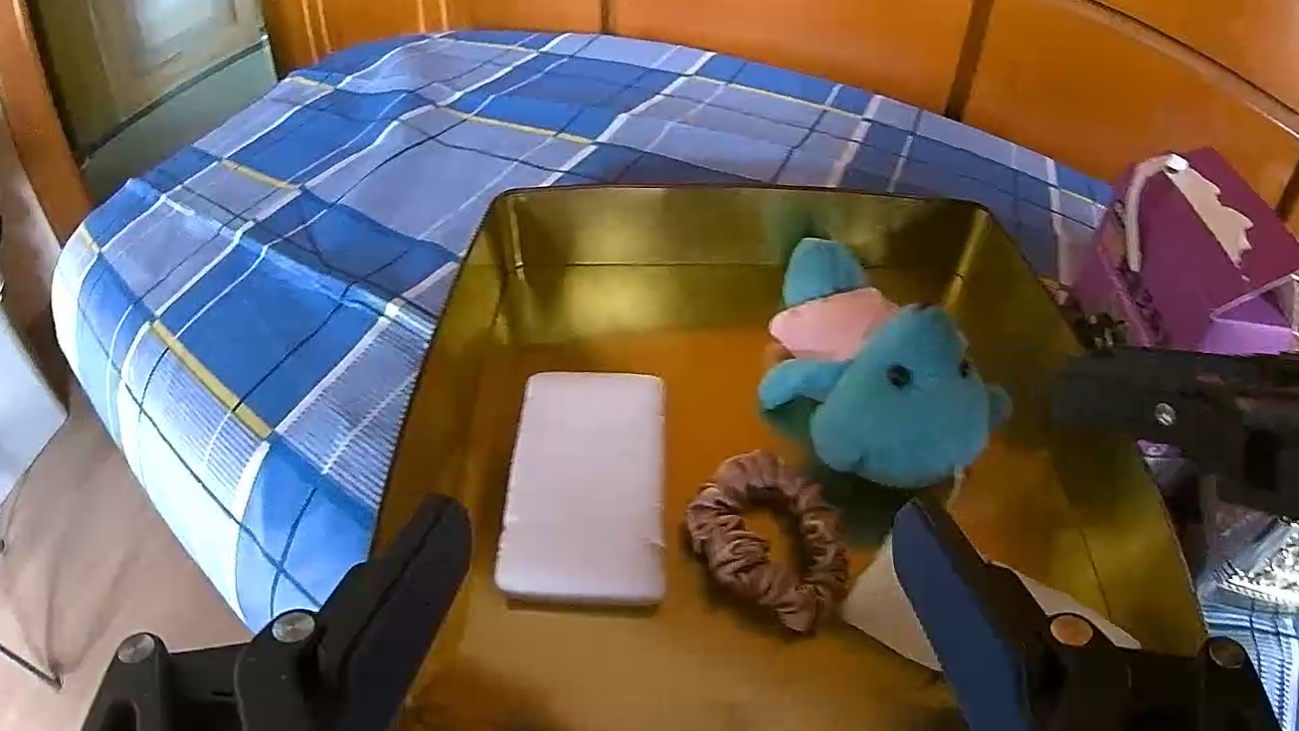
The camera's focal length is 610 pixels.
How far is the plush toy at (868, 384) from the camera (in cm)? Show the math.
Actual span ≈ 7.1 cm
Edge pixels: (820, 460), (919, 306)
Span in the image = √((919 − 820)² + (460 − 306)²) = 183 px
Distance = focal length × actual span / span in the image = 610 × 7.1 / 183 = 23.7 cm
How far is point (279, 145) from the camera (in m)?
0.457
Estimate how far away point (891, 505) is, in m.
0.234
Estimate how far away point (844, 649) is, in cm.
19.4
